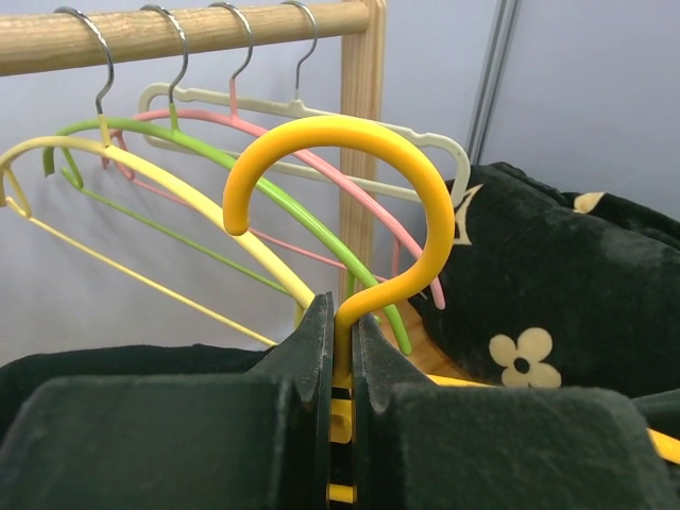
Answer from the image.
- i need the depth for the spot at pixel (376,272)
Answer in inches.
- Roughly 35.5in.
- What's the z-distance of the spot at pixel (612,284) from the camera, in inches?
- That's 20.5in.
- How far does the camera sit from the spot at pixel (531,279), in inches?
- 22.7in or so.
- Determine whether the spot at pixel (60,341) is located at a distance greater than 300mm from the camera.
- Yes.
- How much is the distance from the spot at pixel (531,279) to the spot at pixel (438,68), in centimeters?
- Just about 39.5cm.
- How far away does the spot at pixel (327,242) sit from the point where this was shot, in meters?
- 0.288m.
